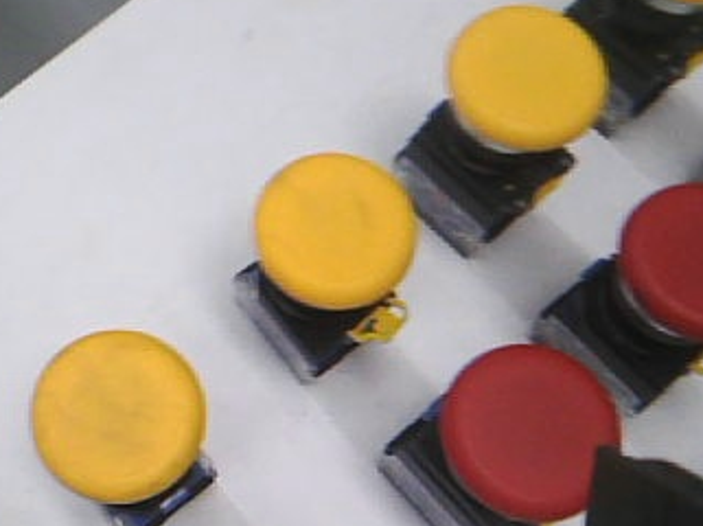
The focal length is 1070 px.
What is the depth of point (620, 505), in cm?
9.9
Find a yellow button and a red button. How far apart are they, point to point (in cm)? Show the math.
Yellow button: at (117, 399), depth ≈ 23.2 cm
Red button: at (526, 421), depth ≈ 23.1 cm
Difference in the image plane ≈ 8.8 cm
Depth difference = 23.2 - 23.1 = 0.1 cm
Total distance = √(difference in the image plane² + depth difference²) = √(8.8² + 0.1²) = 8.8 cm
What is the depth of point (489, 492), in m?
0.228
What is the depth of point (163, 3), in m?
0.349
